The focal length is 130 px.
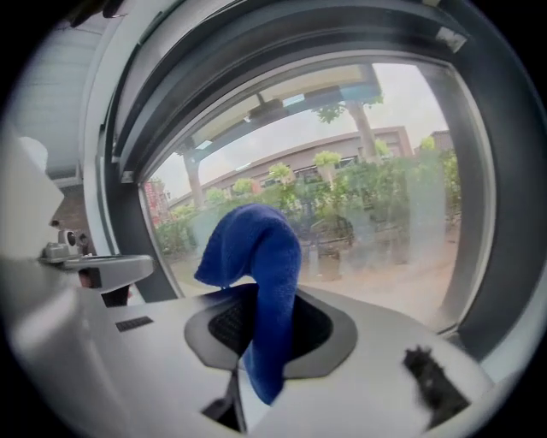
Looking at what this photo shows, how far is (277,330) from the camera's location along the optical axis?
70 millimetres

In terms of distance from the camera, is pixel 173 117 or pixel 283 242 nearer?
pixel 283 242

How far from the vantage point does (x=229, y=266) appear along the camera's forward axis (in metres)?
0.08

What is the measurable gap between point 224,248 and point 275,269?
3.7 centimetres

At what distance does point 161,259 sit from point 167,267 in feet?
0.12

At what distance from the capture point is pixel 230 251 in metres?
0.08

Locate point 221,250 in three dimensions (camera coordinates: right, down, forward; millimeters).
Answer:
(-36, 20, 82)

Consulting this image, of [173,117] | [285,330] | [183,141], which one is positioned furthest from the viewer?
[183,141]

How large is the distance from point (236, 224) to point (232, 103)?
22.7 cm

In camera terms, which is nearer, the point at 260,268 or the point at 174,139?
the point at 260,268

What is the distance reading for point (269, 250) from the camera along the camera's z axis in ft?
0.25

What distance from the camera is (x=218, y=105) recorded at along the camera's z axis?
16.7 centimetres

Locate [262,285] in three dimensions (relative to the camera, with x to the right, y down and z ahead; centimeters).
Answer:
(-0.7, 4.0, 7.5)

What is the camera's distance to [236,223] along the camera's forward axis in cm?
8.6

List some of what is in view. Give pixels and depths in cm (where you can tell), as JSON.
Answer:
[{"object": "blue cloth", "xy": [261, 257], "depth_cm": 7.8}, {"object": "window glass", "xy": [376, 206]}]

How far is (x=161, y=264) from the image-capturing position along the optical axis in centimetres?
36.6

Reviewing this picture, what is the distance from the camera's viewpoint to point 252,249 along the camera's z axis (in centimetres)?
8.1

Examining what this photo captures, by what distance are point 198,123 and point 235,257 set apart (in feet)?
0.88
